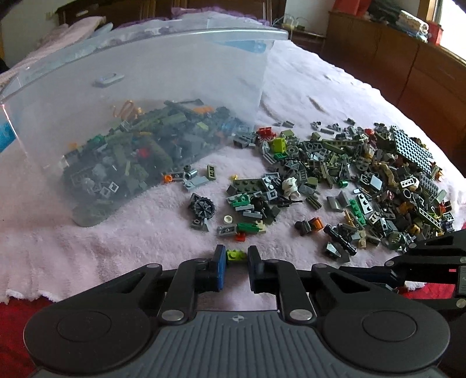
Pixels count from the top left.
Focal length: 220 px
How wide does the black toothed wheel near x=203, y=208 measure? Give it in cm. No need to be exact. Around 2 centimetres across.
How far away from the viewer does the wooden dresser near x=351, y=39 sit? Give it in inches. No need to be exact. The camera is 50 inches from the wooden dresser near x=351, y=39.
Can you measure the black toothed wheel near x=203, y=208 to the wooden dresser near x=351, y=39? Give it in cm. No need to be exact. The distance is about 199 centimetres.
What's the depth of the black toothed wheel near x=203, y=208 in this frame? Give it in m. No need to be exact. I'd estimate 0.19 metres.
